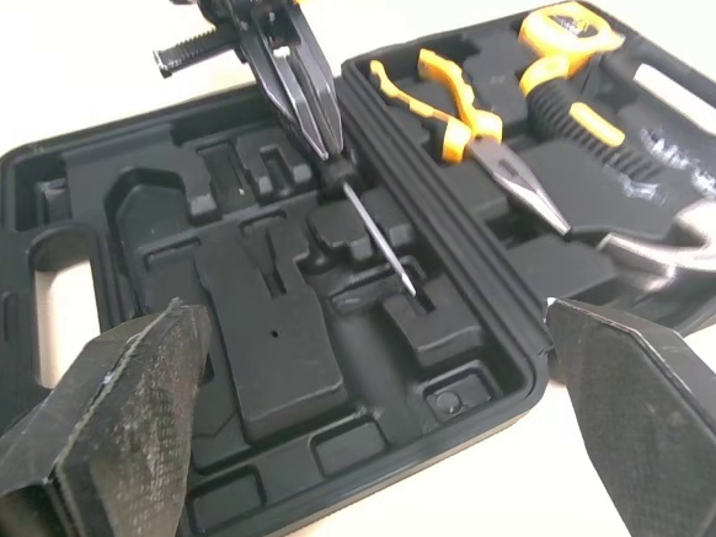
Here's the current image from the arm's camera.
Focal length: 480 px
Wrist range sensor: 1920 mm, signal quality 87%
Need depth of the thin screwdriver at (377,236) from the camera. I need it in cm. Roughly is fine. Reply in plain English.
About 22 centimetres.

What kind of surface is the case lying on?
It is lying on a pale, plain surface.

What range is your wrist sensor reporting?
My wrist range sensor is reporting 1920 mm.

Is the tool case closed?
No, it's open.

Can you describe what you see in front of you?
I see an open black plastic tool case with moulded slots, many of them empty on the left side. The right side holds pliers with yellow handles, a yellow and black tape measure and a hammer. A black clamp-like tool reaches in from the top, and my dark gripper fingers show at the lower corners.

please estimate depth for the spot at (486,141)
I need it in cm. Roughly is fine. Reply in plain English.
24 centimetres or so.

